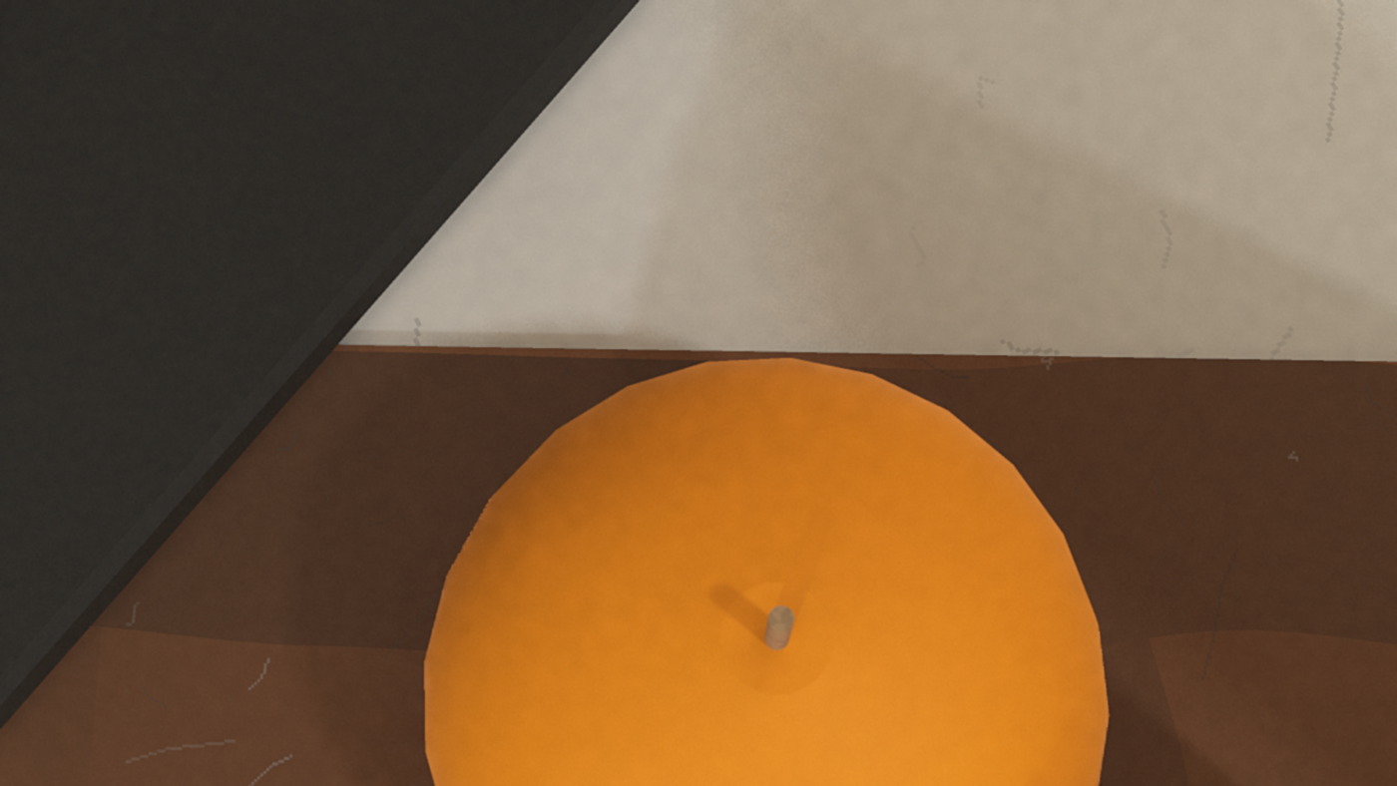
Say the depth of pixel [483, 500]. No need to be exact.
Approximately 28 cm.
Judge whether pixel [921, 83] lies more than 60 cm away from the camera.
No.
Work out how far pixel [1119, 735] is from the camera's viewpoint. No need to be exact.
Approximately 27 cm.
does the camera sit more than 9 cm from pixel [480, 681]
Yes.
